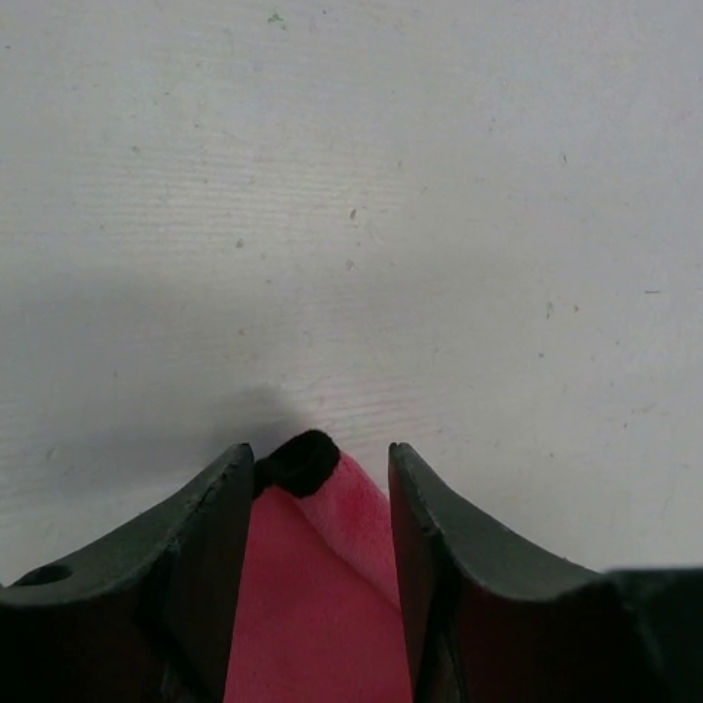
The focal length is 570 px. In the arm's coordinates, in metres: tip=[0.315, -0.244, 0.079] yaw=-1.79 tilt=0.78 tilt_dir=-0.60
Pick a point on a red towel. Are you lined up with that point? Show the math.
Red towel: at (320, 626)
Spot straight below the gripper: (265, 400)
Gap right in the image: about 0.018 m
Gap up in the image: about -0.089 m
Image right, in the arm's axes = (cos(yaw), sin(yaw)) = (cos(-1.79), sin(-1.79)) = (-0.217, -0.976)
Image up, in the arm's axes = (-sin(yaw), cos(yaw)) = (0.976, -0.217)
Move = gap right * image right + gap up * image up = 0.018 * (-0.217, -0.976) + (-0.089) * (0.976, -0.217) = (-0.091, 0.002) m
Goal = tip + move = (0.315, -0.244) + (-0.091, 0.002) = (0.224, -0.242) m
Length of the move = sqrt((-0.091)^2 + 0.002^2) = 0.091 m
Lined up (within 0.02 m)? 0.091 >= 0.02, so no
